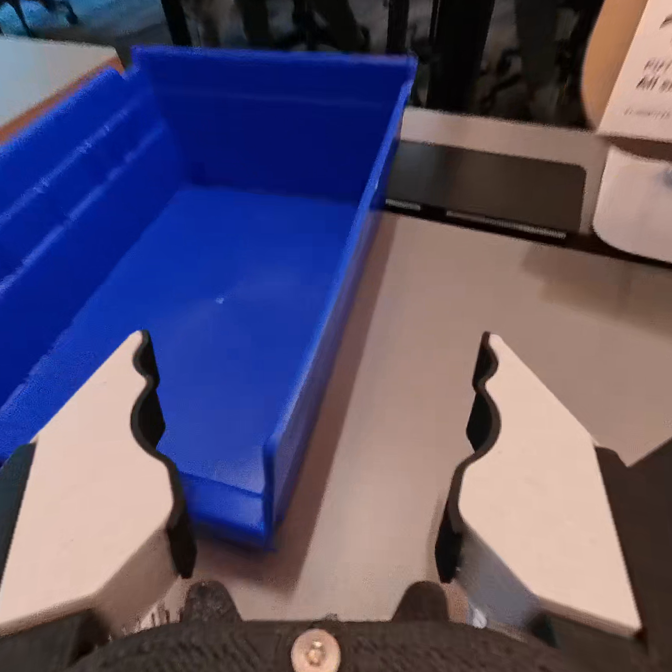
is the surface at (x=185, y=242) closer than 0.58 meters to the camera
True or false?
true
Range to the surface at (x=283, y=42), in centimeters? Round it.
217 centimeters
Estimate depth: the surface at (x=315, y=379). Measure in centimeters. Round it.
16 centimeters
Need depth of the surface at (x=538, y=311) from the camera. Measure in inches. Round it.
11 inches
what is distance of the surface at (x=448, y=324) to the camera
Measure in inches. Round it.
11 inches
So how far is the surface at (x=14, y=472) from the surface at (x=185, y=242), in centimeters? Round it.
29 centimeters
